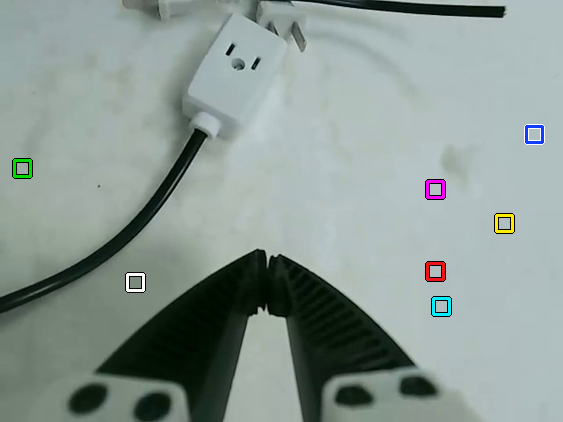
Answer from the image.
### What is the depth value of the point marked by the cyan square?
0.183 m

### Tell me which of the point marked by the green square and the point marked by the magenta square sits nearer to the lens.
the point marked by the green square

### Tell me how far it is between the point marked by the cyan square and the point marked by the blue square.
0.123 m

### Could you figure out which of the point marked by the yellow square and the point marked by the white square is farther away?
the point marked by the yellow square

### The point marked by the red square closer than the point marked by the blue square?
yes

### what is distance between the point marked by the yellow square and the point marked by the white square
0.180 m

